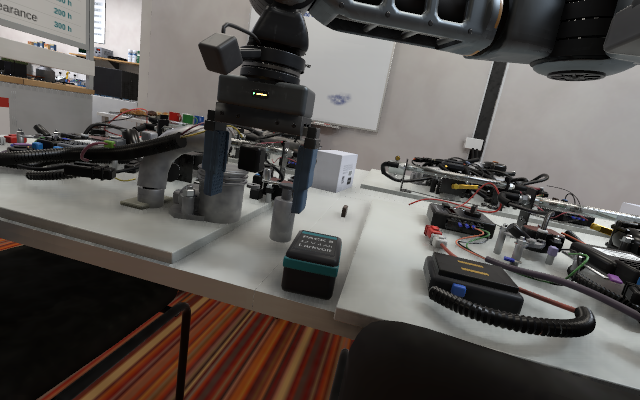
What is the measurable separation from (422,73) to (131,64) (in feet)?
16.912

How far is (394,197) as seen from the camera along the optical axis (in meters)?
1.053

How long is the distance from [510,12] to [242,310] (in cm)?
154.2

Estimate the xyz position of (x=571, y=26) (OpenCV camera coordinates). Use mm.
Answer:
(275, -190, 356)

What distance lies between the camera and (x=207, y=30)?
2.752m

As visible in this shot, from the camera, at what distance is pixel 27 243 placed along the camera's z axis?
41.0 centimetres

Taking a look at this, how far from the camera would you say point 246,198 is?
66.4 cm

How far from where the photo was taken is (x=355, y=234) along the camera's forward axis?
1.974ft

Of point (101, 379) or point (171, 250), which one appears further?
point (101, 379)

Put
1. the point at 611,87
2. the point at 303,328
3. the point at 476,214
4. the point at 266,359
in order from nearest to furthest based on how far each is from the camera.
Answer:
the point at 476,214
the point at 266,359
the point at 303,328
the point at 611,87

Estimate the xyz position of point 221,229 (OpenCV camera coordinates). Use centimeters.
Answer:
(-14.5, 4.3, 47.8)

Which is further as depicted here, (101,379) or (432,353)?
(101,379)

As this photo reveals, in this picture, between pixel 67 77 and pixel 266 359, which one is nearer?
pixel 266 359

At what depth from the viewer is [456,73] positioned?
2.405 meters

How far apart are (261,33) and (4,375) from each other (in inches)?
24.60

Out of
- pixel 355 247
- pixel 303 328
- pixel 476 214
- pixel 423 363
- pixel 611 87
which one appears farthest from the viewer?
pixel 611 87

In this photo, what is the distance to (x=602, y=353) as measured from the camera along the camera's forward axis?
31.6cm

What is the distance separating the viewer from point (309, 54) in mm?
2591

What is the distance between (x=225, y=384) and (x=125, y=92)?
3064 mm

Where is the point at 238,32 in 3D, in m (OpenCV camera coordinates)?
(-0.676, -1.389, 2.698)

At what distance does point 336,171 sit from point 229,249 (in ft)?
1.813

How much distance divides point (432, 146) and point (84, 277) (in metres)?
2.350

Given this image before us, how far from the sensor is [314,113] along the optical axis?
266.7 centimetres
